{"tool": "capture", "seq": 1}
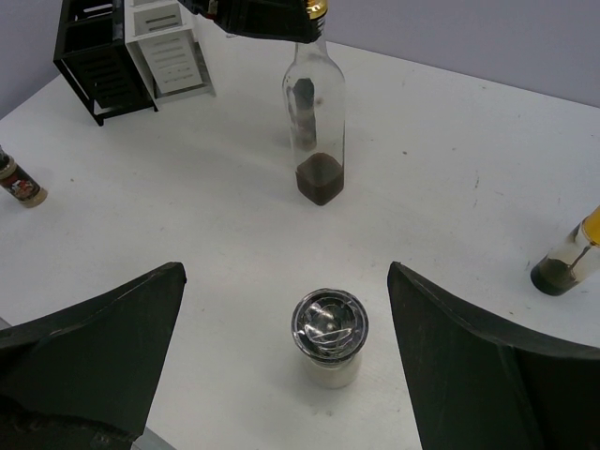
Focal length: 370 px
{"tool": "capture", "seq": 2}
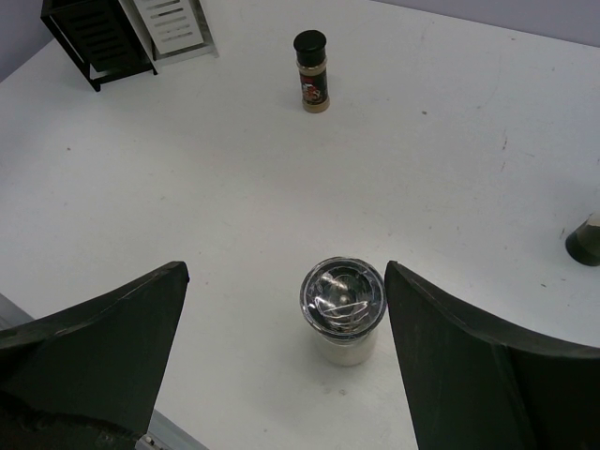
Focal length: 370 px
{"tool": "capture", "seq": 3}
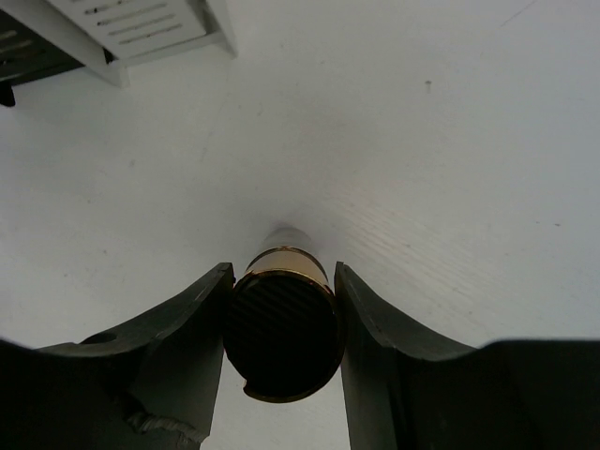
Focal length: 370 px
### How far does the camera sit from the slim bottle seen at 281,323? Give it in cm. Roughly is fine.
12 cm.

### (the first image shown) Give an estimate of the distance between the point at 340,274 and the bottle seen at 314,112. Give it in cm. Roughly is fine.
Roughly 20 cm.

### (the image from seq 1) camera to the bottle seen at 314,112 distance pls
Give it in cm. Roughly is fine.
Depth: 39 cm.

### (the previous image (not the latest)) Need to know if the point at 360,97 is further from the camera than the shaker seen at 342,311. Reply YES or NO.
YES

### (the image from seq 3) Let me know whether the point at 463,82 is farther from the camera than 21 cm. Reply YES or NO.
YES

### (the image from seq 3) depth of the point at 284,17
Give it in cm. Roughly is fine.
Roughly 31 cm.

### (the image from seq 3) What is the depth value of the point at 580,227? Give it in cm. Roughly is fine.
Looks like 29 cm.

